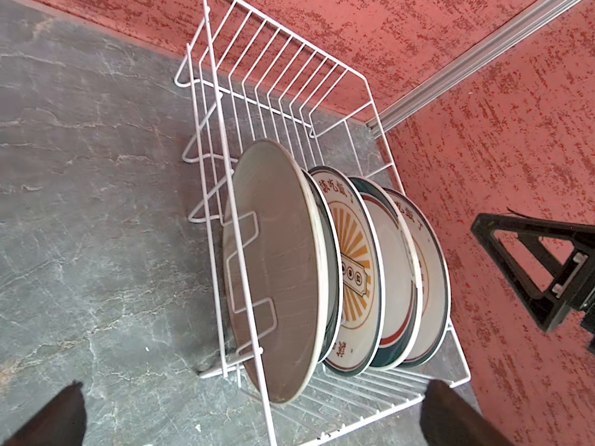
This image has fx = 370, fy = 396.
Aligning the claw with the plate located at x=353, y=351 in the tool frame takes 0.089 m right and 0.177 m down.
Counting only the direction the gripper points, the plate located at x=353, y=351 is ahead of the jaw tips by 0.170 m.
